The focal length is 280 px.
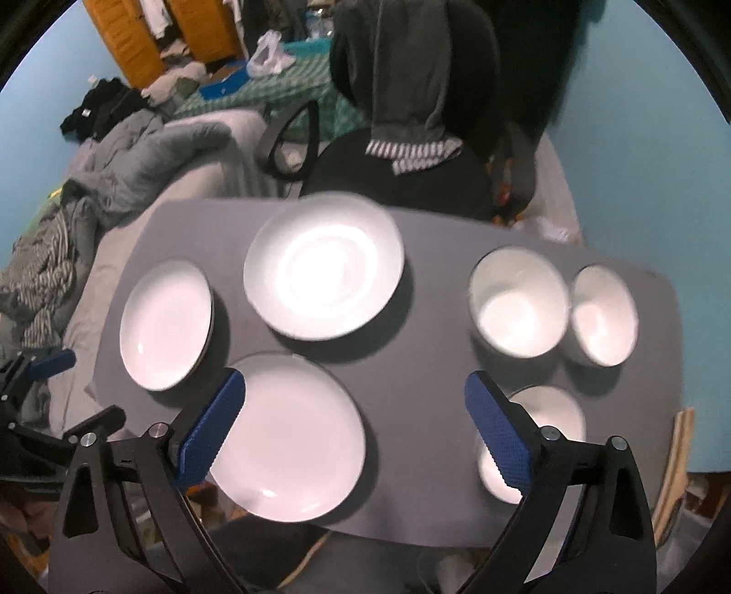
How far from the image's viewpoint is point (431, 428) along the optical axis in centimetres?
24.6

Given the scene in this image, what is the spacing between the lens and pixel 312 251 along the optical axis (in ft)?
1.025

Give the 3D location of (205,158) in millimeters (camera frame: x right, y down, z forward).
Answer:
(-519, -480, 796)

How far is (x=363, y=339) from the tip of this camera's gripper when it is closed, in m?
0.156

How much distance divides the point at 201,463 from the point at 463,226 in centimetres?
34.1

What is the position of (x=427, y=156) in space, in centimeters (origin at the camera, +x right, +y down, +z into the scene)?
(18.5, -35.5, 63.4)

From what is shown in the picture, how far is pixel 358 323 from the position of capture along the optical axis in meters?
0.269

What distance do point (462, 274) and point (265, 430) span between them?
269mm

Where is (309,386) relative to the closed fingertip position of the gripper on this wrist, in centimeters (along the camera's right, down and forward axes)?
(-4.5, 4.9, 12.9)

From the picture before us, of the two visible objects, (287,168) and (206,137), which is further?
(287,168)

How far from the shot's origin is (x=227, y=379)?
0.300 feet

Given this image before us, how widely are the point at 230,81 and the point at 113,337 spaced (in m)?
1.500

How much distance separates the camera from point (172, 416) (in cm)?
26.8

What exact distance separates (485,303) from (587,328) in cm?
14.6

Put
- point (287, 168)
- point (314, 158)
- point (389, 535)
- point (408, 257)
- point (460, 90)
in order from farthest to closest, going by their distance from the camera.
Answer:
point (287, 168), point (314, 158), point (460, 90), point (408, 257), point (389, 535)

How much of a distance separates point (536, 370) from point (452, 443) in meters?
0.120

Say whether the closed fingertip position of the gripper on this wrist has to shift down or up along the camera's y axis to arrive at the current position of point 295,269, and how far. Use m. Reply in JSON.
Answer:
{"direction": "up", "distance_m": 0.067}

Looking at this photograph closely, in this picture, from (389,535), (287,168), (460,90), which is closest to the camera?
(389,535)

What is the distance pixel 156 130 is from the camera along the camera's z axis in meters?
0.905

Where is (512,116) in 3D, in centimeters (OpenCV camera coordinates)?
(57.1, -65.5, 74.8)

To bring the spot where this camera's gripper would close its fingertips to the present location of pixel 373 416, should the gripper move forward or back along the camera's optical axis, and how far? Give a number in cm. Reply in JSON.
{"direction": "forward", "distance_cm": 12.8}

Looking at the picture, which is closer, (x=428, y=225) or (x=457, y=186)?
(x=428, y=225)

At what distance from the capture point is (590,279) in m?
0.229

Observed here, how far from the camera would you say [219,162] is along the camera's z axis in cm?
82.3

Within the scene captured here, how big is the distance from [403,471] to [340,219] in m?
0.276

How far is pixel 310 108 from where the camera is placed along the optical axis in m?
0.604

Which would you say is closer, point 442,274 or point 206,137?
point 442,274
